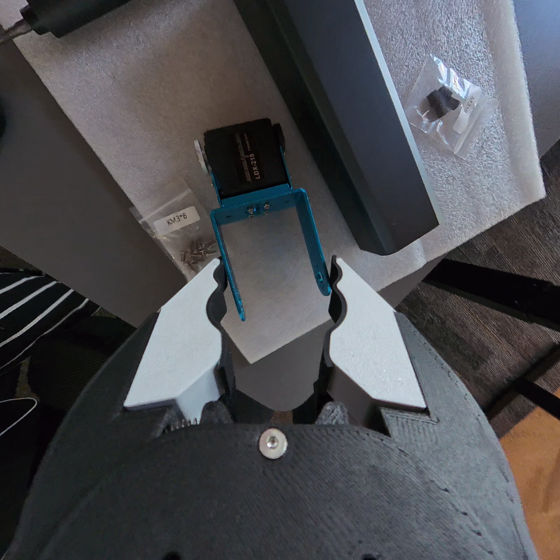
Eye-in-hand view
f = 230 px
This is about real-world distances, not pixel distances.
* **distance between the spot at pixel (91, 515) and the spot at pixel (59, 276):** 180 millimetres
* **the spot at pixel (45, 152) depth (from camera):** 146 millimetres
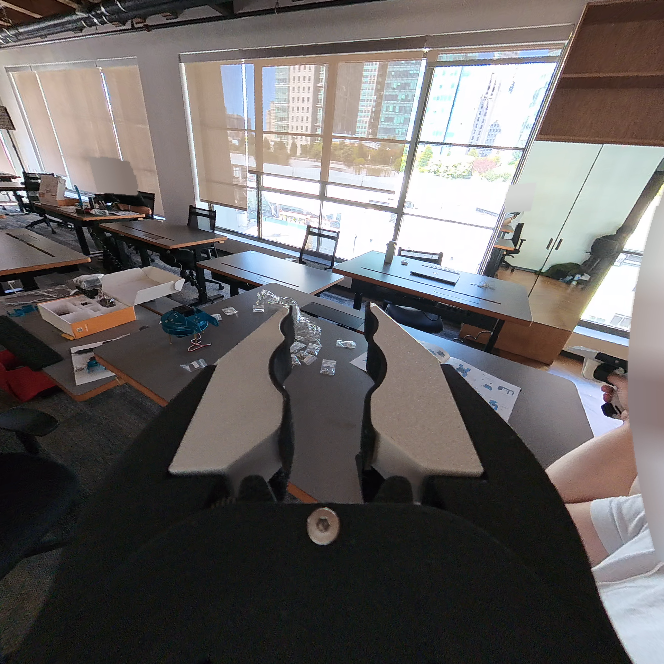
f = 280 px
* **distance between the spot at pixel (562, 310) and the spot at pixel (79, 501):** 3923 millimetres
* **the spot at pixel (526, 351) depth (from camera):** 3036 millimetres
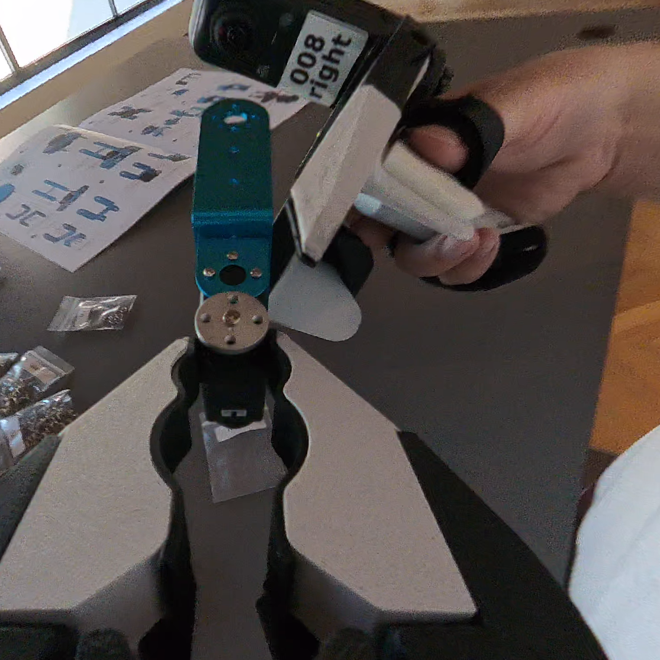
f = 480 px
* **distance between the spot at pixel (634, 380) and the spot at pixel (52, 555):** 1803 millimetres
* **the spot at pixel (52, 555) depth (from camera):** 61 millimetres
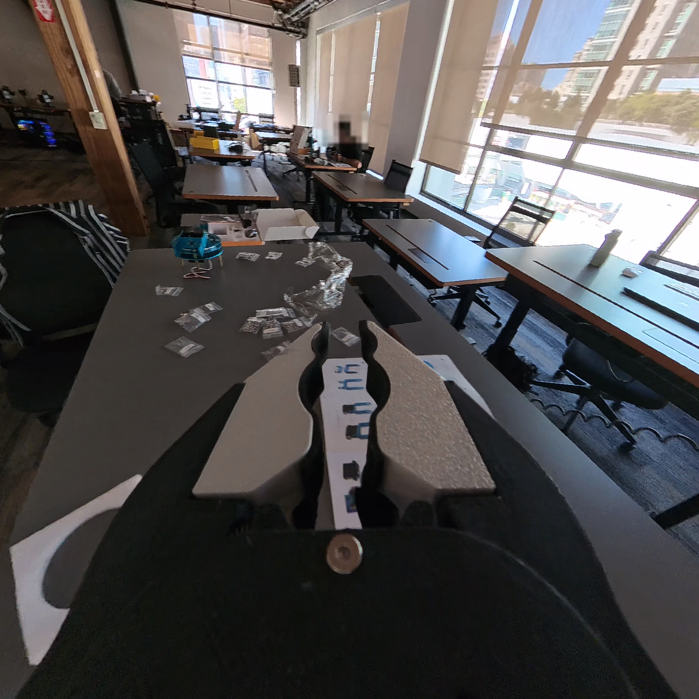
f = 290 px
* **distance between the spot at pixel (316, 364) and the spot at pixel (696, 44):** 4019 millimetres
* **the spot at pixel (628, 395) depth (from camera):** 1564 millimetres
